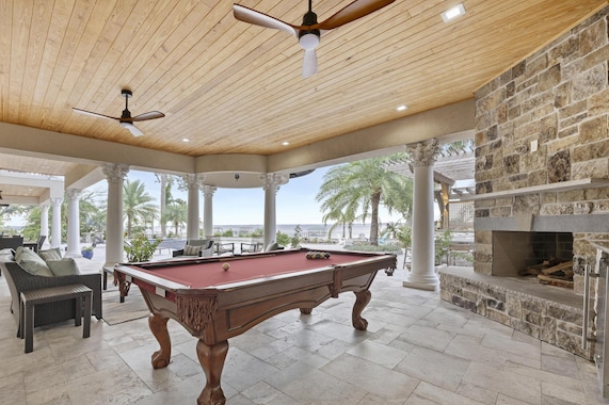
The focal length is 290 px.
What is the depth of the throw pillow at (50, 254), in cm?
449.4
